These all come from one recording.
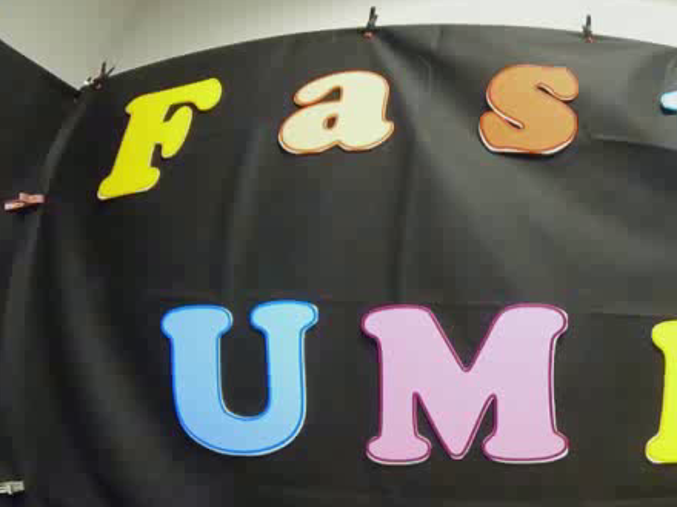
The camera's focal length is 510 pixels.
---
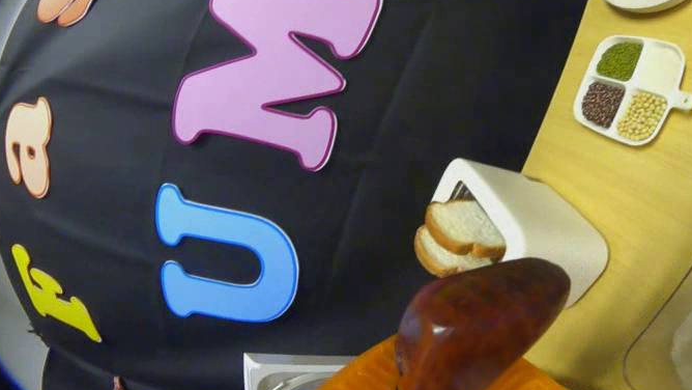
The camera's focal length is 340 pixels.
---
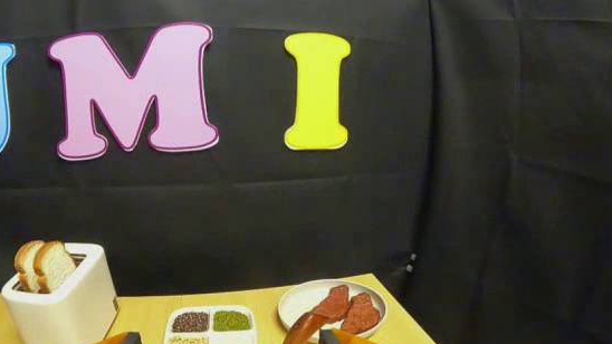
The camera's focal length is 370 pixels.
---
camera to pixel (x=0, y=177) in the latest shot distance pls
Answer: About 57.3 cm.
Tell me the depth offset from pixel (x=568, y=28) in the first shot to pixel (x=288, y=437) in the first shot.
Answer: About -21.7 cm.
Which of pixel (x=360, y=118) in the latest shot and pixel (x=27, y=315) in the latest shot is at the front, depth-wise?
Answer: Pixel (x=27, y=315) in the latest shot.
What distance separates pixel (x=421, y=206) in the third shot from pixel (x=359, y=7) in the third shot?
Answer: About 63.5 cm.
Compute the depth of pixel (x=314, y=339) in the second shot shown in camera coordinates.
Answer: About 68.2 cm.
